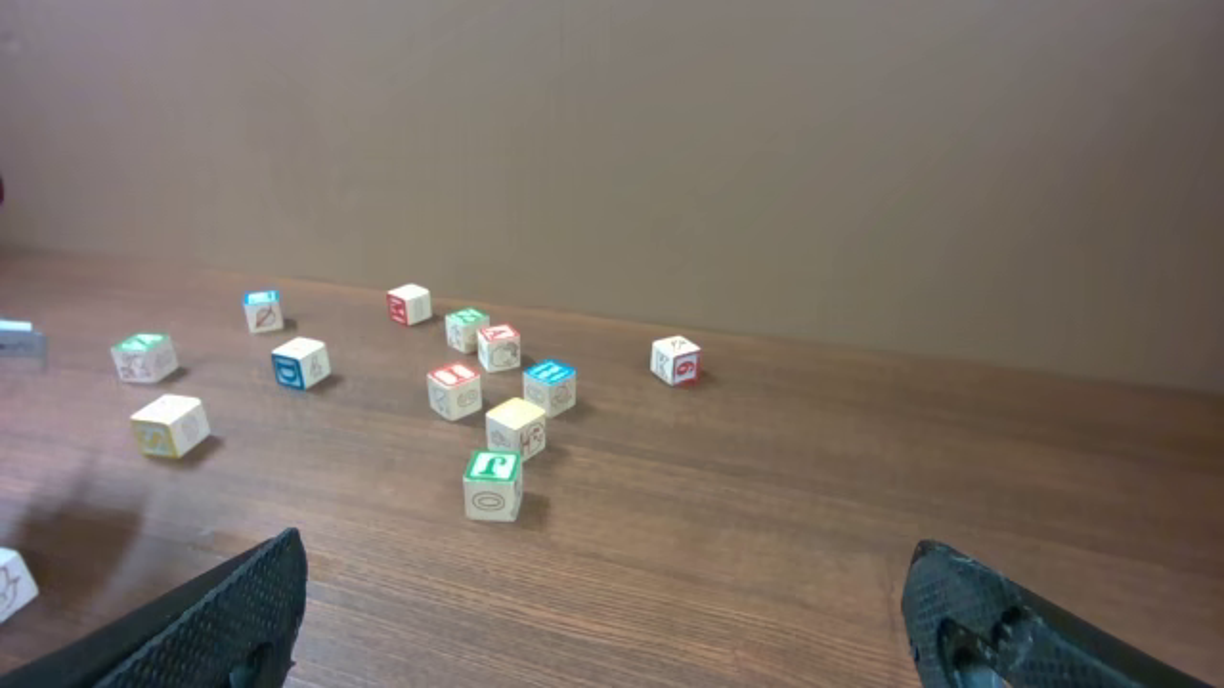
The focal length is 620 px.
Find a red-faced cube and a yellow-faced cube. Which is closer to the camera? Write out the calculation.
Red-faced cube: pixel (674, 352), depth ≈ 51.7 cm
Yellow-faced cube: pixel (173, 421), depth ≈ 40.2 cm
Compare the depths: 40.2 < 51.7
Answer: yellow-faced cube
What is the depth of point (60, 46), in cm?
67.3
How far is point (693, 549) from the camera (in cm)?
35.2
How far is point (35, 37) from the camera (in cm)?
67.5
